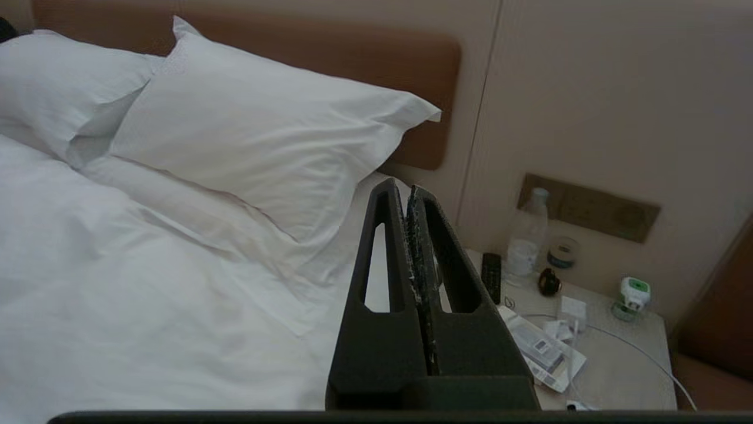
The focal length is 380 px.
Q: Which way should the camera pan to bring the bottle located at (529, 224) to the centre of the view, left or right?
A: Right
Q: Someone sharing the camera's viewpoint is told to glance toward the bottle located at (529, 224). With 12 o'clock straight ahead, should they glance nearer 3 o'clock or 9 o'clock?
A: 3 o'clock
